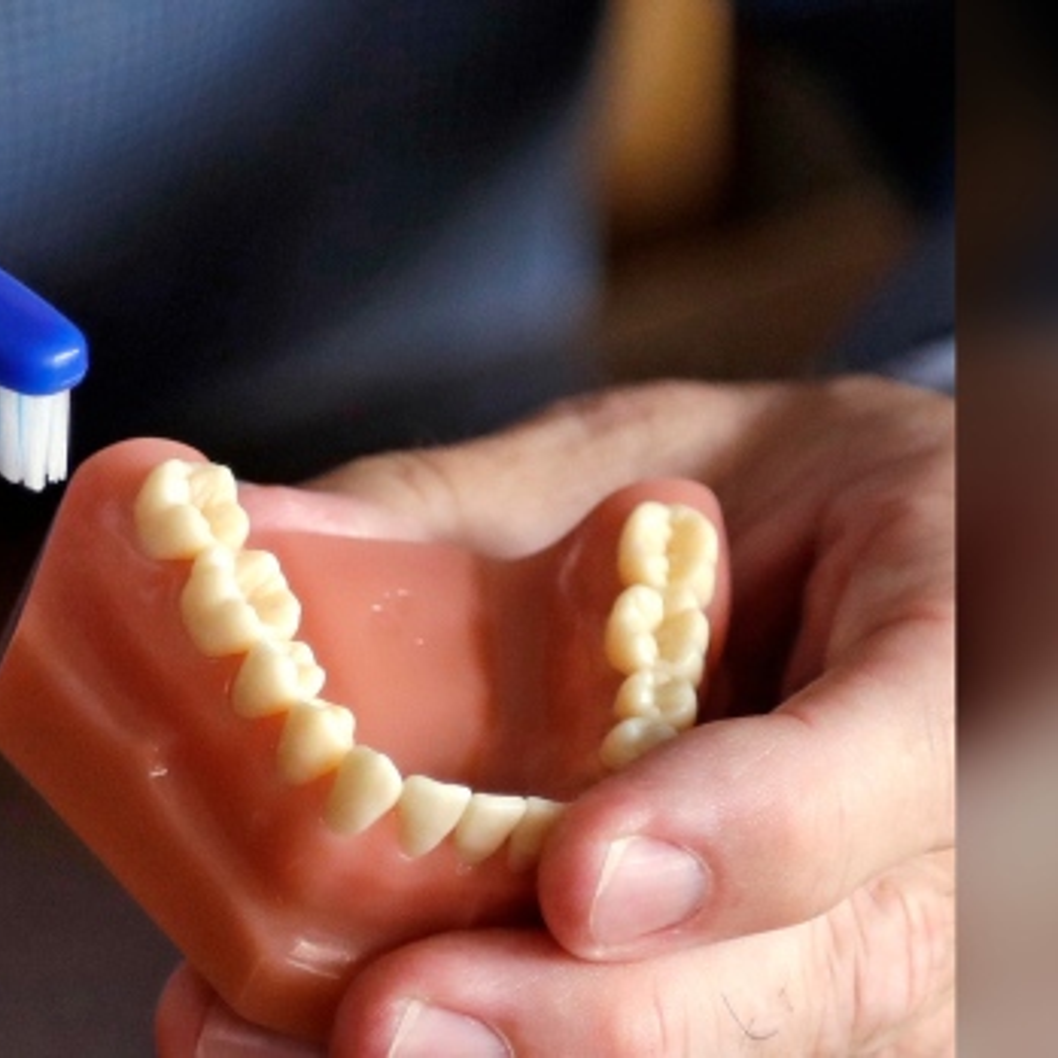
Does the lower dental arch located at (x=323, y=728) fit in 0.1 m of space side to side?
A) Yes
B) No
=> A) Yes
